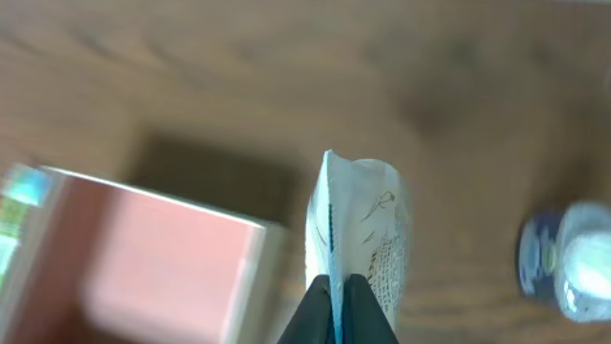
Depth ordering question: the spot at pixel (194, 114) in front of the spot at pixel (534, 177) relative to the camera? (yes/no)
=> no
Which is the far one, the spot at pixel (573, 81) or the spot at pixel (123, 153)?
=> the spot at pixel (123, 153)
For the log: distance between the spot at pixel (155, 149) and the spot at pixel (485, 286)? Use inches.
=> around 14 in
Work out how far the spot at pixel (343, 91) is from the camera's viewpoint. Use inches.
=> around 17 in
